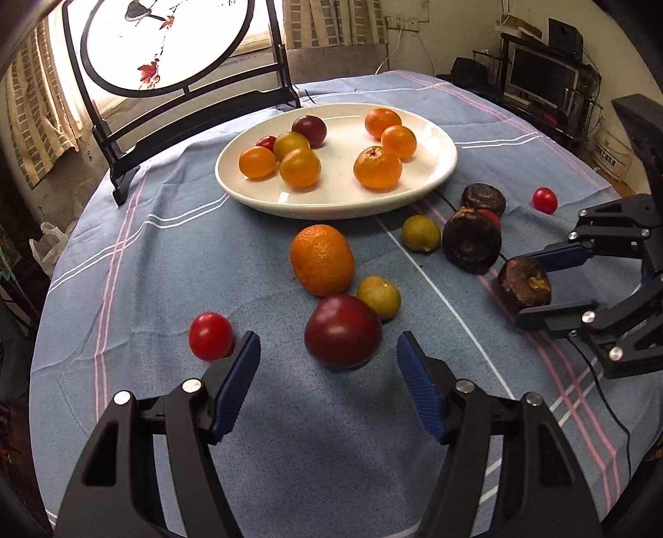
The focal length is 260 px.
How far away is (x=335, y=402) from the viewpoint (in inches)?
4.82

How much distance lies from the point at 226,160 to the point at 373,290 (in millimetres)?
218

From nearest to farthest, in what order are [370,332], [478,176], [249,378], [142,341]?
[249,378] → [370,332] → [142,341] → [478,176]

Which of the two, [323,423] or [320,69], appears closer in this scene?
[323,423]

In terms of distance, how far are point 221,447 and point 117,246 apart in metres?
0.259

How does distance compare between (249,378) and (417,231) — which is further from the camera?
(417,231)

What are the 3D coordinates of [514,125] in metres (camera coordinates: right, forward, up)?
(0.351, 0.322, 0.277)

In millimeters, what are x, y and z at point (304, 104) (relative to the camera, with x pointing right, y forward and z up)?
(-48, 439, 344)

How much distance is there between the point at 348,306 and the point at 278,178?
0.586ft

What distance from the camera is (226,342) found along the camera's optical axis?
5.50 inches

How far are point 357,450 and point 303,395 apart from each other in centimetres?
4.2

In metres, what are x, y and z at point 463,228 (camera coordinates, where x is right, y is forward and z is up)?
(0.088, 0.146, 0.028)

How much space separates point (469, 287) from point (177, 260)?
0.236m

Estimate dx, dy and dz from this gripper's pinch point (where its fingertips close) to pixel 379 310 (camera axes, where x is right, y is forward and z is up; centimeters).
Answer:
(2.9, 0.7, 1.4)

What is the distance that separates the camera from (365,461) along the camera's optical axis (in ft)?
0.329

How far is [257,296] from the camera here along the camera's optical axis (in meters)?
0.168

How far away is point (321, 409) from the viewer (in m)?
0.121

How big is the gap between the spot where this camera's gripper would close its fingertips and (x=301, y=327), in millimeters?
27

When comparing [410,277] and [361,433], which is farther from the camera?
[410,277]

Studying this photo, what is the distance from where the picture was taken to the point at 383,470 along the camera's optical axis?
0.096m

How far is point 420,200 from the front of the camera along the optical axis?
215mm

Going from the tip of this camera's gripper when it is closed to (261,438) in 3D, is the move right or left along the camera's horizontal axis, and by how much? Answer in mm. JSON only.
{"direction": "left", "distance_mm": 35}

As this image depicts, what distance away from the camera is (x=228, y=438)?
112 millimetres

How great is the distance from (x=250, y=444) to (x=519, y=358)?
166 millimetres

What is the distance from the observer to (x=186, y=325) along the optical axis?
159 millimetres

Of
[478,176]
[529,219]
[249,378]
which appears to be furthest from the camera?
[478,176]

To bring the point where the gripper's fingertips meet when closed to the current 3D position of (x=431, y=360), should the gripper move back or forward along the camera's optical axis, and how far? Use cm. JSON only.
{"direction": "back", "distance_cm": 4.2}
